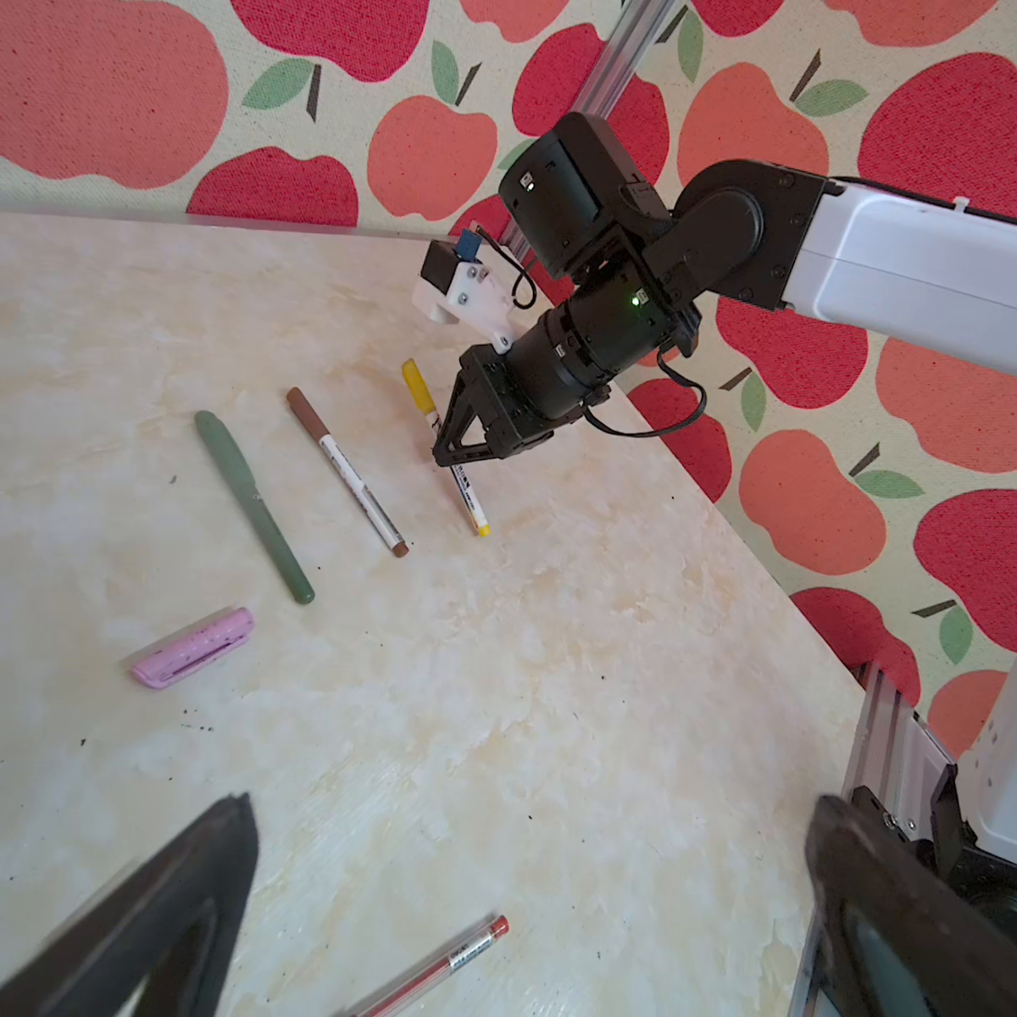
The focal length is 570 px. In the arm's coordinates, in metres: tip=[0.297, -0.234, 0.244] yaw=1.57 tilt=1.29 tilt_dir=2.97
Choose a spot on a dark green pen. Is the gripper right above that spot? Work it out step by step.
Dark green pen: pixel (222, 447)
Where the gripper would land: (239, 993)
Error right in the picture ≈ -0.095 m
Error up in the picture ≈ 0.249 m
Picture right, in the arm's axes = (cos(yaw), sin(yaw)) = (cos(1.57), sin(1.57)) = (0.001, 1.000)
Picture up, in the arm's axes = (-sin(yaw), cos(yaw)) = (-1.000, 0.001)
Move = error right * picture right + error up * picture up = -0.095 * (0.001, 1.000) + 0.249 * (-1.000, 0.001) = (-0.249, -0.095) m
Target = tip + move = (0.297, -0.234) + (-0.249, -0.095) = (0.048, -0.329) m
Length of the move = sqrt((-0.249)^2 + (-0.095)^2) = 0.267 m
Lined up (within 0.02 m)? 0.267 >= 0.02, so no
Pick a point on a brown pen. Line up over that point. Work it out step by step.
Brown pen: pixel (307, 414)
Where the gripper would land: (239, 993)
Error right in the picture ≈ -0.056 m, ignoring height (the point only appears right of the landing spot because of the viewpoint)
Error up in the picture ≈ 0.305 m
Picture right, in the arm's axes = (cos(yaw), sin(yaw)) = (cos(1.57), sin(1.57)) = (0.001, 1.000)
Picture up, in the arm's axes = (-sin(yaw), cos(yaw)) = (-1.000, 0.001)
Move = error right * picture right + error up * picture up = -0.056 * (0.001, 1.000) + 0.305 * (-1.000, 0.001) = (-0.305, -0.056) m
Target = tip + move = (0.297, -0.234) + (-0.305, -0.056) = (-0.008, -0.290) m
Length of the move = sqrt((-0.305)^2 + (-0.056)^2) = 0.310 m
Lined up before the move (within 0.02 m)? 0.310 >= 0.02, so no
